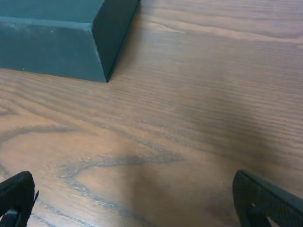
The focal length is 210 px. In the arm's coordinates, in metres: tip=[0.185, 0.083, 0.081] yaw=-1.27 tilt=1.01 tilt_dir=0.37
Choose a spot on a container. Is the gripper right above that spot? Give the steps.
Container: at (37, 31)
Going straight down, the gripper lands at: (142, 213)
Gap right in the picture ≈ -0.097 m
Gap up in the picture ≈ 0.156 m
Picture right, in the arm's axes = (cos(yaw), sin(yaw)) = (cos(-1.27), sin(-1.27)) = (0.296, -0.955)
Picture up, in the arm's axes = (-sin(yaw), cos(yaw)) = (0.955, 0.296)
Move = gap right × picture right + gap up × picture up = -0.097 × (0.296, -0.955) + 0.156 × (0.955, 0.296) = (0.120, 0.139) m
New position = tip + move = (0.185, 0.083) + (0.120, 0.139) = (0.305, 0.222) m
Distance to move = √(0.120² + 0.139²) = 0.184 m
Lined up (within 0.02 m)? 0.184 ≥ 0.02, so no
